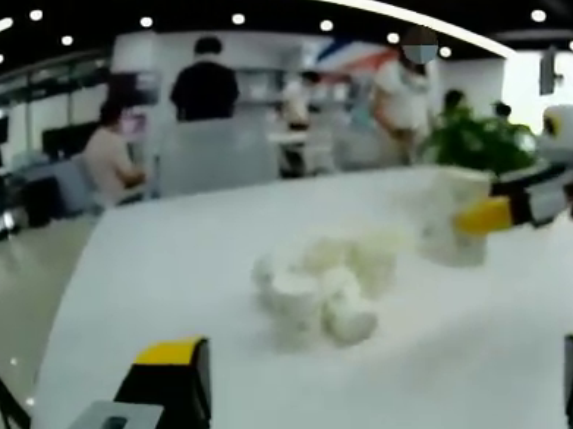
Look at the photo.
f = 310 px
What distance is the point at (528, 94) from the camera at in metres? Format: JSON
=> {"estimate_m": 4.09}
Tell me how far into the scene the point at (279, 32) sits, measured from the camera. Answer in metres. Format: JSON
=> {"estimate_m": 4.74}
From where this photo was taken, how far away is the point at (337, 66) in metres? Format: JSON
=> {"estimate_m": 5.22}
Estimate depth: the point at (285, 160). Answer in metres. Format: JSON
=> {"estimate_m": 3.05}
